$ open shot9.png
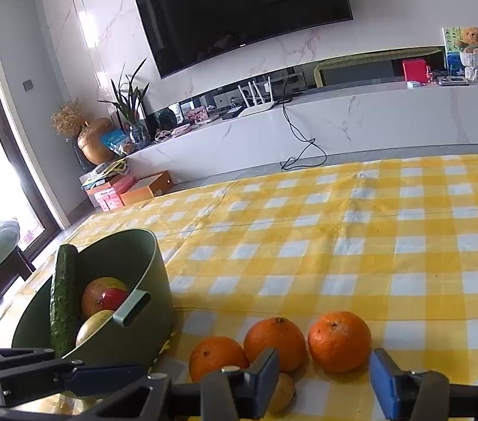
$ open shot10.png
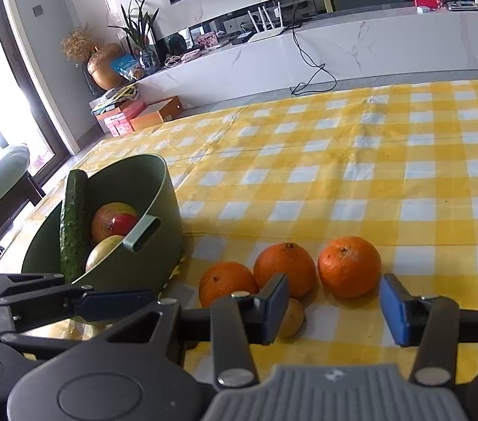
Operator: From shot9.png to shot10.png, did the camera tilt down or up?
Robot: Down.
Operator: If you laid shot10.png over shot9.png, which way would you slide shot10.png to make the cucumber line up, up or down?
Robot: Down.
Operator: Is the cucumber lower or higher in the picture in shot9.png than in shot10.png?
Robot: Lower.
